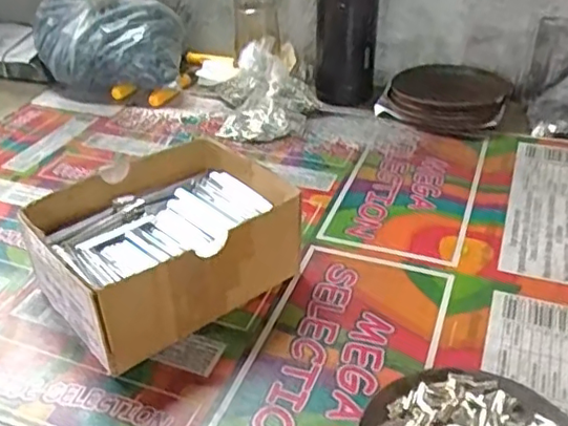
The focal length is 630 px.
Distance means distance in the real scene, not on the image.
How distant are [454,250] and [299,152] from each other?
0.646 ft

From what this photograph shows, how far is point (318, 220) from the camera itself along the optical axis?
0.53 meters

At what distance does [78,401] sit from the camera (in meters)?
0.37

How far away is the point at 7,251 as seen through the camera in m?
0.49

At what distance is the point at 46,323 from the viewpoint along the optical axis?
0.43m

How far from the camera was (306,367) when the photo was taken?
1.301 feet

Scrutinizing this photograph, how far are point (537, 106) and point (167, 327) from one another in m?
0.45

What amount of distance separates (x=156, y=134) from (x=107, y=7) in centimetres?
16.8

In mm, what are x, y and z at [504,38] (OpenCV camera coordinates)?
(233, -185, 687)

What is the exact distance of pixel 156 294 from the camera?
1.232 ft

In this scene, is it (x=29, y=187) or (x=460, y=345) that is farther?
(x=29, y=187)

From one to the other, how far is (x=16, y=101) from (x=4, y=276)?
0.32 metres

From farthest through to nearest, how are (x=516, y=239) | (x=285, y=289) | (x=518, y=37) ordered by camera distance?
1. (x=518, y=37)
2. (x=516, y=239)
3. (x=285, y=289)

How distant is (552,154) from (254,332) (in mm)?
353

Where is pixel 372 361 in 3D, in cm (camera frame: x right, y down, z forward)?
(5.5, 9.3, 40.0)

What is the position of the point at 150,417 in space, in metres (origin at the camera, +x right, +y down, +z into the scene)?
(-0.077, 0.118, 0.364)

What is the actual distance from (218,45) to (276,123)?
0.22 m

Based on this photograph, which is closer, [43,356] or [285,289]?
[43,356]

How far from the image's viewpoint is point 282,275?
45.8cm

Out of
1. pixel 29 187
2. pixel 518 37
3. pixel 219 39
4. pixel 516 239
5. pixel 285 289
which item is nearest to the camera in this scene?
pixel 285 289

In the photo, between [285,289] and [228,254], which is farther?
[285,289]

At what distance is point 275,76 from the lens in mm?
651

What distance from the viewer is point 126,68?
691mm
